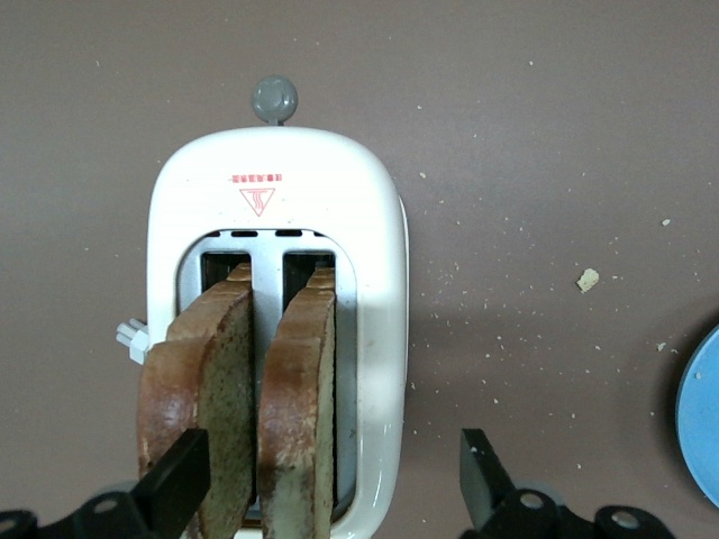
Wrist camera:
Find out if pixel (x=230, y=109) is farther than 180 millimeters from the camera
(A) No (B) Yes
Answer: (B)
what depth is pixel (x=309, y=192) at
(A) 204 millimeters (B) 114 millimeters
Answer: (A)
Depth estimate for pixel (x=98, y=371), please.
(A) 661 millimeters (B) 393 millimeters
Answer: (B)
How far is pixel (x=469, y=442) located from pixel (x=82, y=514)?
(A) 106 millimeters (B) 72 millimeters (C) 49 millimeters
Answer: (A)
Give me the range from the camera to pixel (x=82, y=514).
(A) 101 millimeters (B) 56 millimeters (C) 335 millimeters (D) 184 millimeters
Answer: (A)
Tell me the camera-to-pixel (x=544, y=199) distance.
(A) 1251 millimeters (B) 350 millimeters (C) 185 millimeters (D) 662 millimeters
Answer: (B)
